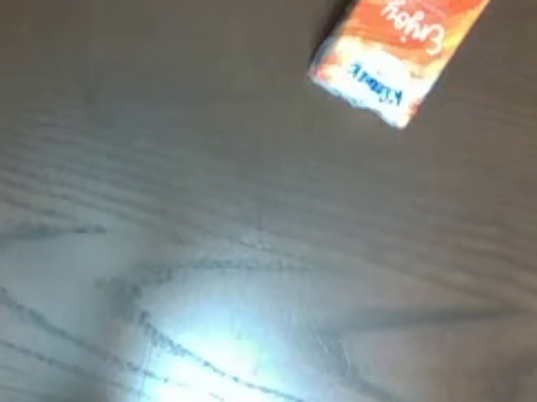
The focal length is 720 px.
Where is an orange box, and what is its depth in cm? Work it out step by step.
Location: (422, 1)
Endpoints: (353, 4), (448, 62)
Apparent span = sqrt((448 - 353)^2 + (62 - 4)^2) = 111 px
True span ≈ 4.9 cm
Depth = focal length * true span / apparent span = 720 * 4.9 / 111 = 31.8 cm
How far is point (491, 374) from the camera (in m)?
0.38
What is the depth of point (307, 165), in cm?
36.9
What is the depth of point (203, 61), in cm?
36.4
